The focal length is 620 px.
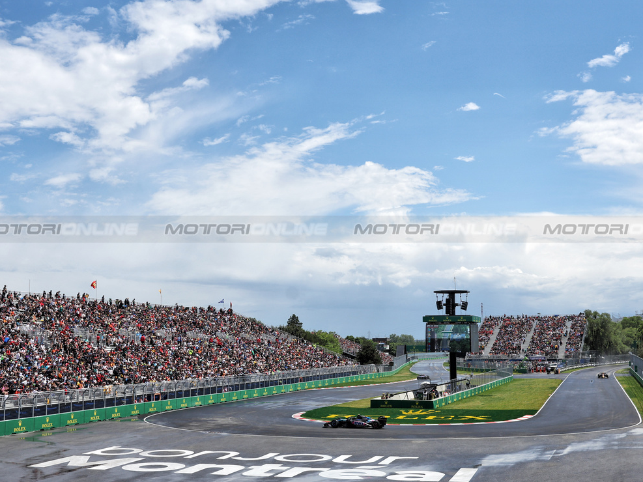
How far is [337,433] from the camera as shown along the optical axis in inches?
1390

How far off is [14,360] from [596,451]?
34161mm

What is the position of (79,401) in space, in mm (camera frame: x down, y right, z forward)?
(9905, -14891, 38800)

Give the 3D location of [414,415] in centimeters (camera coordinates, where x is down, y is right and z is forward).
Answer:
(1254, 667, 4450)

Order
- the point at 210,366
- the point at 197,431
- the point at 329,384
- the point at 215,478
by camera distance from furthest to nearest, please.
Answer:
the point at 329,384 → the point at 210,366 → the point at 197,431 → the point at 215,478

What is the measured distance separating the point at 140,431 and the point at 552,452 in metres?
22.3

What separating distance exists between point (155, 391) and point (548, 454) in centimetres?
2924

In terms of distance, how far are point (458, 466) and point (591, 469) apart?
5092 mm

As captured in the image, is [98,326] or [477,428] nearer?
[477,428]

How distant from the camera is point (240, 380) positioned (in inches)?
2218

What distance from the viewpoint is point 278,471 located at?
24.8 m

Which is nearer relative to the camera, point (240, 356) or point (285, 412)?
point (285, 412)

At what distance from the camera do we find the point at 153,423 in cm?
3989

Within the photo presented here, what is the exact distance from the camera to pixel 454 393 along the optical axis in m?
54.9

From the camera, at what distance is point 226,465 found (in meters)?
26.1

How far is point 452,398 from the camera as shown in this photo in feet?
176

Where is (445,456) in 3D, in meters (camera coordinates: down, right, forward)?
(9.59, 5.54, 27.45)

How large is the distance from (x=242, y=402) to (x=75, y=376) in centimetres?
1510

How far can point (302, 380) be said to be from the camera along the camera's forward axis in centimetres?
6771

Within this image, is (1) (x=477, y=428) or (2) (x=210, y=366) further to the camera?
(2) (x=210, y=366)

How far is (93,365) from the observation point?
4632 centimetres

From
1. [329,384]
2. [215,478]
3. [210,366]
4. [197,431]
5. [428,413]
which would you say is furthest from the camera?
[329,384]

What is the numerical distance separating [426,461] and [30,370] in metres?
26.8
